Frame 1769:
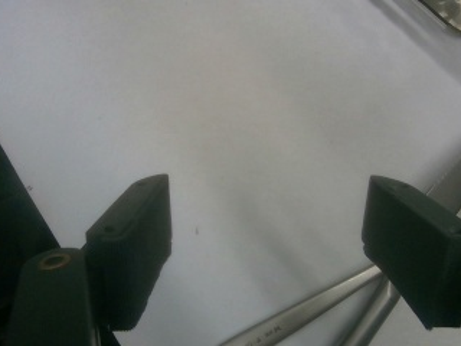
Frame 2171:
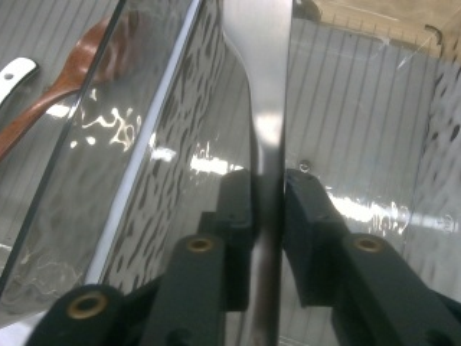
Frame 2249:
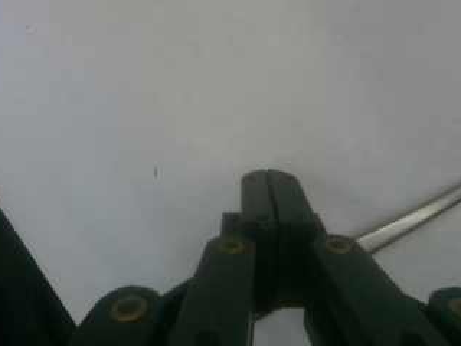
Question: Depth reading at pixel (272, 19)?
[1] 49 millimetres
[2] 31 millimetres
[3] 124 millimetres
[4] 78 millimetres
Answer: 3

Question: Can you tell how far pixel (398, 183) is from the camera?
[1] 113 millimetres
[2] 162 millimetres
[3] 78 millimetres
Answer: 1

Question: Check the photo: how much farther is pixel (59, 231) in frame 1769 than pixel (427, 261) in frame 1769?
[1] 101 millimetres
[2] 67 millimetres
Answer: 1

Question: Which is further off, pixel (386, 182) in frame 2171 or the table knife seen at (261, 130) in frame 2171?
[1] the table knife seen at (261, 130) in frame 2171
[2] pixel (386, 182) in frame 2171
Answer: 2

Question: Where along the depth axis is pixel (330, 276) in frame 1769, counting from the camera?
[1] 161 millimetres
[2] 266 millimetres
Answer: 1

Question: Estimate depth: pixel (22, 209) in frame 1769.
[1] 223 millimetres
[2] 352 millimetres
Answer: 1

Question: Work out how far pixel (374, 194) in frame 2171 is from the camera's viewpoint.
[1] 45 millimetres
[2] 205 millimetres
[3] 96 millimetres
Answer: 2

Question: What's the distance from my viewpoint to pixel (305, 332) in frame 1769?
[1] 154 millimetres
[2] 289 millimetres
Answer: 1

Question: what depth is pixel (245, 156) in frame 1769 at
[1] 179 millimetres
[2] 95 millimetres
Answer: 1

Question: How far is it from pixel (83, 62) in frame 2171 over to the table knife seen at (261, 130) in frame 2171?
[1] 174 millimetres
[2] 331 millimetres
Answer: 1

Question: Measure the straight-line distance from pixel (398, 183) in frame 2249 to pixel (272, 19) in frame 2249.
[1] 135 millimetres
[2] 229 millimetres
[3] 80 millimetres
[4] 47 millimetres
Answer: 3

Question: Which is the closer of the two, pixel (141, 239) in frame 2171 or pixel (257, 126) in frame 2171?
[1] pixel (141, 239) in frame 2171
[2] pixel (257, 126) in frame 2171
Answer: 2

